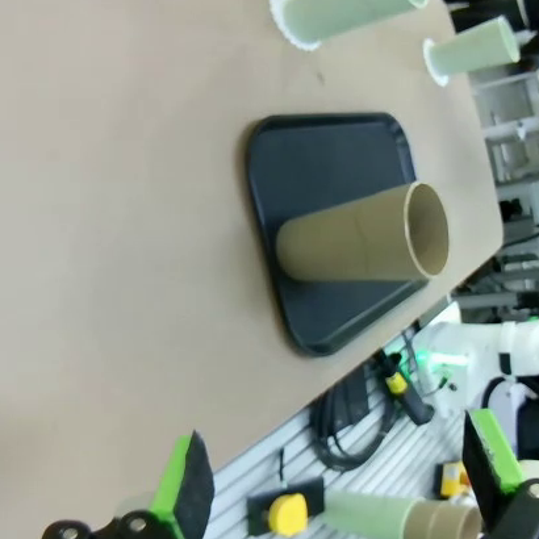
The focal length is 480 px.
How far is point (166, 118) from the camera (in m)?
0.400
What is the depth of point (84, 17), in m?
0.340
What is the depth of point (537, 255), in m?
2.340
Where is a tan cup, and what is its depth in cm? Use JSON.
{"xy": [364, 235], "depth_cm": 40.3}
